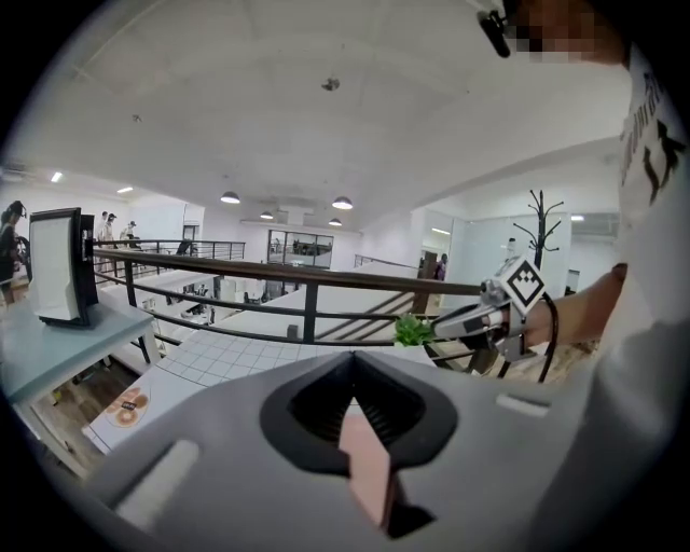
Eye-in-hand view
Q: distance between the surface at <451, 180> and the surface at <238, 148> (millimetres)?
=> 4531 mm
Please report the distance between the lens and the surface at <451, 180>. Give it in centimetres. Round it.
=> 179 cm
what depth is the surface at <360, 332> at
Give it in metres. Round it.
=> 2.45 m
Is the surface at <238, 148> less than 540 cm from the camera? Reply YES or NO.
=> YES
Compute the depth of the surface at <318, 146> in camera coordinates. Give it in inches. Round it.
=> 122 in
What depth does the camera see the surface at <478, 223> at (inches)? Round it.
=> 123 in
